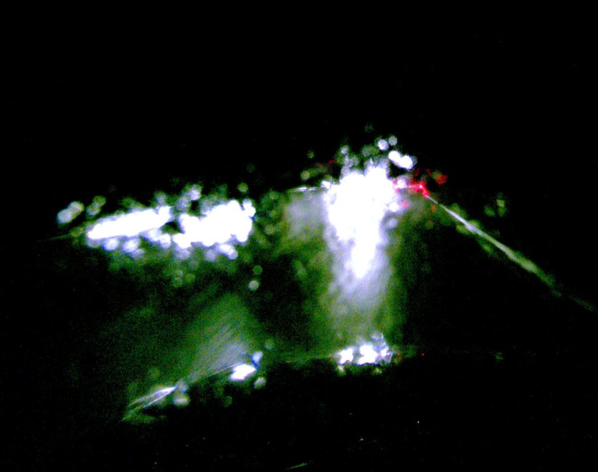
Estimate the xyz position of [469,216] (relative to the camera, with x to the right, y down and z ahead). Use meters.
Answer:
(5.68, -0.58, 14.66)

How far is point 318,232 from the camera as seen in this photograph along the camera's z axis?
41.9ft

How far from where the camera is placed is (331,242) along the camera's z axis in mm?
10836

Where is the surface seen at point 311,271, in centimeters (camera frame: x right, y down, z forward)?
(21, 58, 778)

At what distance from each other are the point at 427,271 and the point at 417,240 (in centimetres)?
353

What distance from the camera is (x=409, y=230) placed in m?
12.5

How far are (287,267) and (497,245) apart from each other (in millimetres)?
4601

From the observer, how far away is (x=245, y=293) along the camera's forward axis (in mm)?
6494

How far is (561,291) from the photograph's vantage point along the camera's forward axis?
5.56 meters

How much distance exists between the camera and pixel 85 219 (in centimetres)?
1105

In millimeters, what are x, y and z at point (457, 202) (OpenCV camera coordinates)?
(7136, -1406, 19984)

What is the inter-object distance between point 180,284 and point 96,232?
3.79 meters

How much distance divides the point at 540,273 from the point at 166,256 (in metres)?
6.20

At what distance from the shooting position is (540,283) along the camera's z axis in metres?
6.04

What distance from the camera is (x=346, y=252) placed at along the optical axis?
373 inches

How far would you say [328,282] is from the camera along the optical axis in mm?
6970

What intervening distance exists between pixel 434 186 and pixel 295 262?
19.8m

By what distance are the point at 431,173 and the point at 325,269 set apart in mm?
20131
